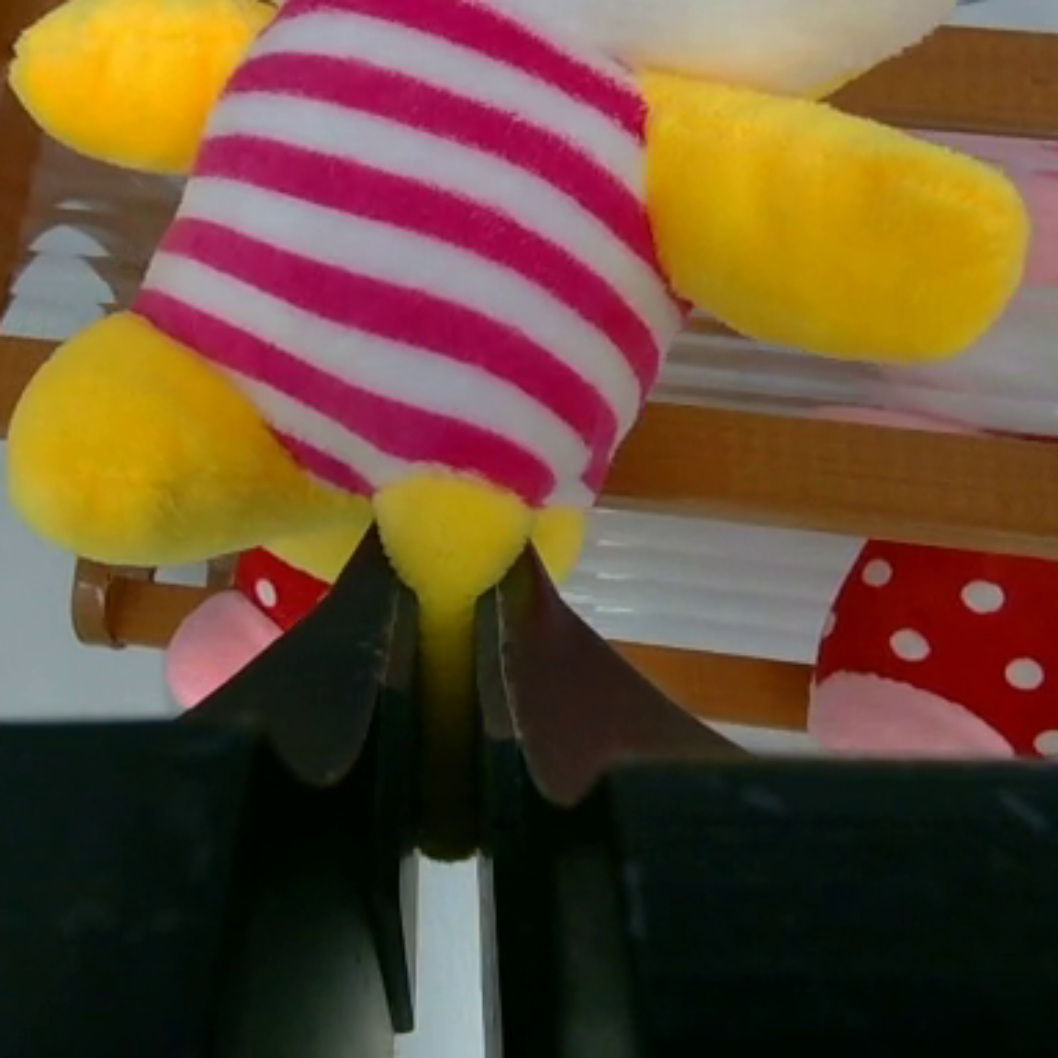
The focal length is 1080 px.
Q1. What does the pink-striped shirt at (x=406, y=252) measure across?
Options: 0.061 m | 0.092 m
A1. 0.061 m

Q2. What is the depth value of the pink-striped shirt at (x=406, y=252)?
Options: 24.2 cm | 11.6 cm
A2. 11.6 cm

